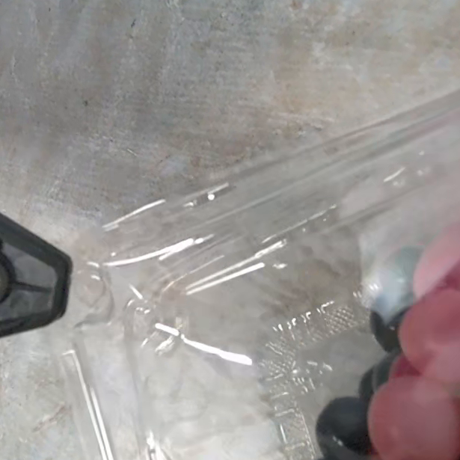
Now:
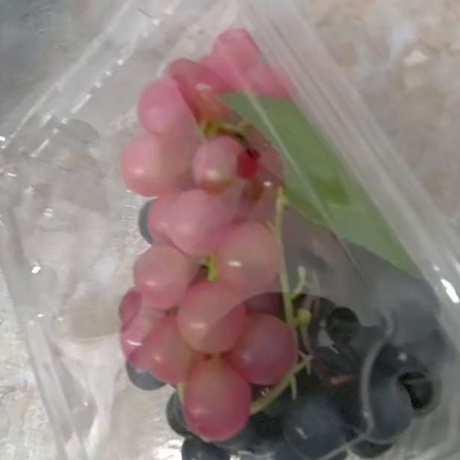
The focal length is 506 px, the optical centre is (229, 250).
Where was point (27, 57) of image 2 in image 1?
[195, 103]
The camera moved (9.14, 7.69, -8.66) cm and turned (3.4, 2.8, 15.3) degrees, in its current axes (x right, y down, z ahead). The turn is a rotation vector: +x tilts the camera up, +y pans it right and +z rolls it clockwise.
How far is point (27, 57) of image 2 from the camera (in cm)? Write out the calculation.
Same point in image 1: (195, 103)
Lens distortion: small, but non-square pixels can throw off triangulation
Depth by eye ≈ 34.2 cm
